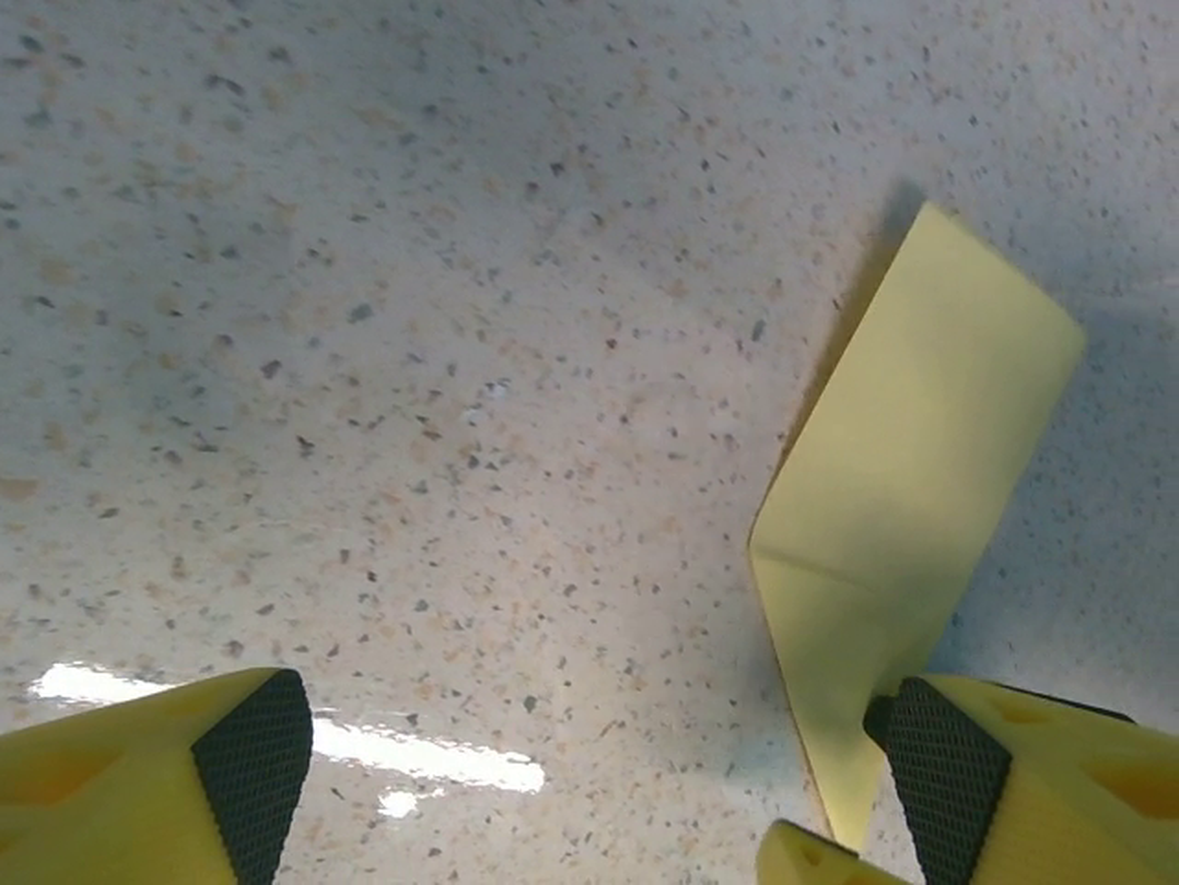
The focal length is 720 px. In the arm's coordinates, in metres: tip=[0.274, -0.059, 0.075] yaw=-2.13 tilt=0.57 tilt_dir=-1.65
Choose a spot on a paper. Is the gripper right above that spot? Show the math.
Paper: pixel (916, 489)
Going straight down, the gripper lands at: (442, 545)
Offset right in the picture: about 0.147 m
Offset up in the picture: about -0.009 m (measured in the arm's xy plane; from this camera angle, the point appears above the landing spot)
Picture right, in the arm's axes = (cos(yaw), sin(yaw)) = (cos(-2.13), sin(-2.13)) = (-0.531, -0.848)
Picture up, in the arm's axes = (-sin(yaw), cos(yaw)) = (0.848, -0.531)
Move = offset right * picture right + offset up * picture up = 0.147 * (-0.531, -0.848) + (-0.009) * (0.848, -0.531) = (-0.086, -0.120) m
New position = tip + move = (0.274, -0.059) + (-0.086, -0.120) = (0.188, -0.179) m
Distance to move = sqrt((-0.086)^2 + (-0.120)^2) = 0.148 m
Lined up (within 0.02 m)? 0.148 >= 0.02, so no
